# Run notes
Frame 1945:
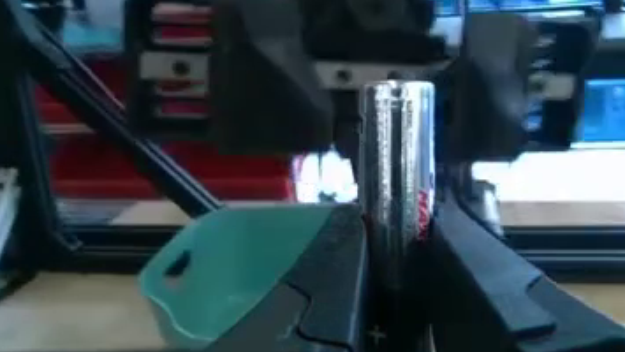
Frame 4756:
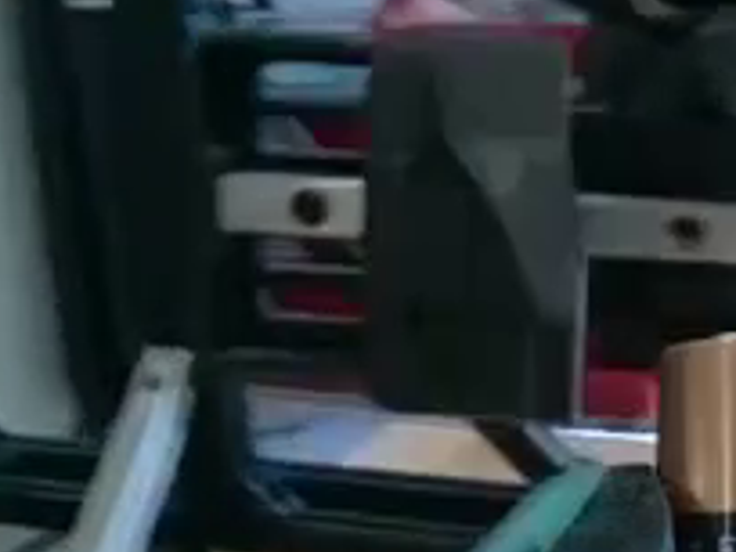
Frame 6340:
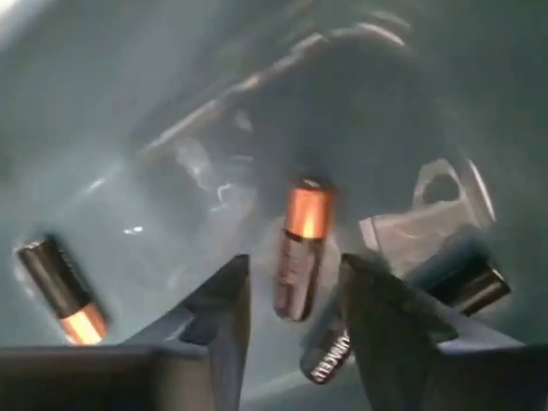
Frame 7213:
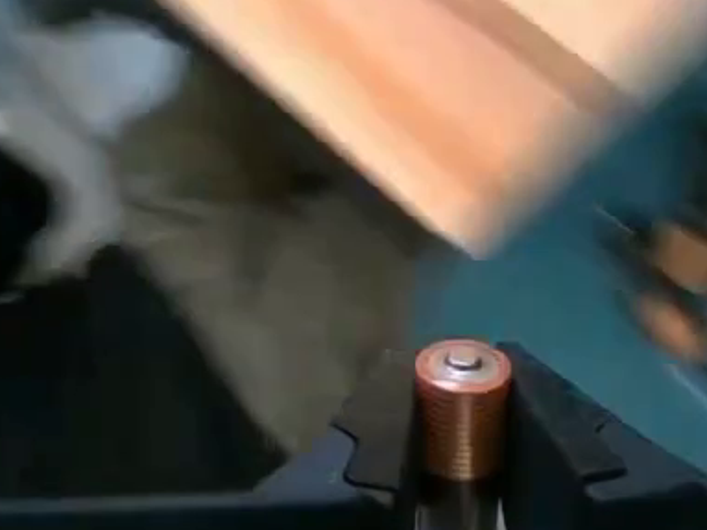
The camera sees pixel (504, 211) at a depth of 23 cm.
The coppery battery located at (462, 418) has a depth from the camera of 9 cm.
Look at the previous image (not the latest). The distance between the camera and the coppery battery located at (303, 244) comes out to 12 cm.
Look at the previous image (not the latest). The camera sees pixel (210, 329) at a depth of 6 cm.
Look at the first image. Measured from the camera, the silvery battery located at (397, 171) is 10 cm away.
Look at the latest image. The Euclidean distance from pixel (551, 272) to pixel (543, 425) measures 17 cm.
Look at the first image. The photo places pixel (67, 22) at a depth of 244 cm.
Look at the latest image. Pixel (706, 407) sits 21 cm from the camera.
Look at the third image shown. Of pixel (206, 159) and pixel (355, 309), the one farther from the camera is pixel (206, 159).
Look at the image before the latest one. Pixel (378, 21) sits 10 cm from the camera.
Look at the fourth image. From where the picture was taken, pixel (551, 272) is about 23 cm away.
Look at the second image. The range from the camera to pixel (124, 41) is 56 cm.
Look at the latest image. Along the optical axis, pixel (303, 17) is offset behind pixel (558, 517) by 19 cm.
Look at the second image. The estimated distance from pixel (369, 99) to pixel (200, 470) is 46 cm.
